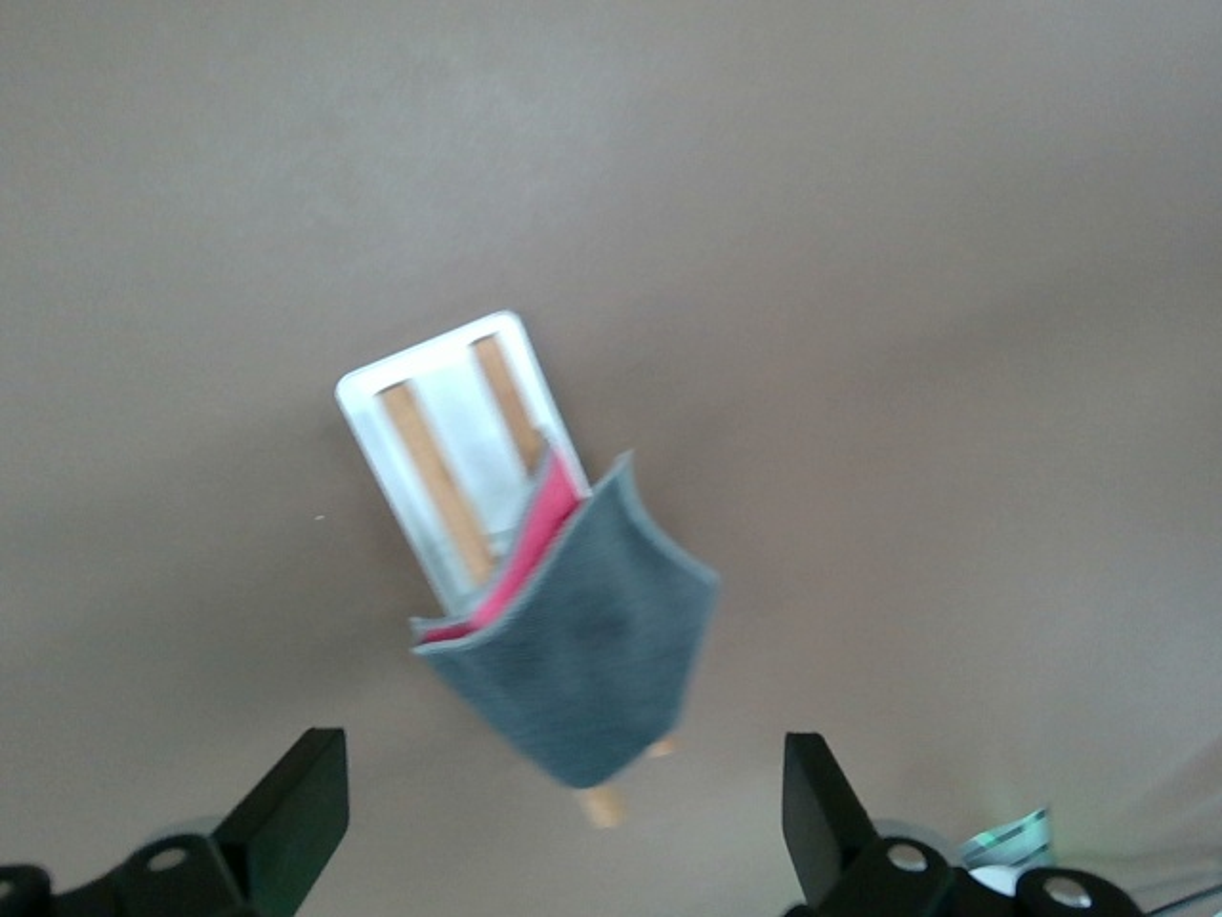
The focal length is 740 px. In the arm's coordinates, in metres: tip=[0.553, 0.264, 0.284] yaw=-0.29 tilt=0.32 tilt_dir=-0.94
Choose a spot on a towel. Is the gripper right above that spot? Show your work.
Towel: pixel (579, 673)
Where the gripper would land: (475, 449)
Offset right in the image: about 0.034 m
Offset up in the image: about -0.084 m
Image right, in the arm's axes = (cos(yaw), sin(yaw)) = (cos(-0.29), sin(-0.29)) = (0.958, -0.286)
Image up, in the arm's axes = (-sin(yaw), cos(yaw)) = (0.286, 0.958)
Move = offset right * image right + offset up * image up = 0.034 * (0.958, -0.286) + (-0.084) * (0.286, 0.958) = (0.009, -0.090) m
Target = tip + move = (0.553, 0.264) + (0.009, -0.090) = (0.562, 0.174) m
Length of the move = sqrt(0.009^2 + (-0.090)^2) = 0.090 m
Lined up (within 0.02 m)? 0.090 >= 0.02, so no
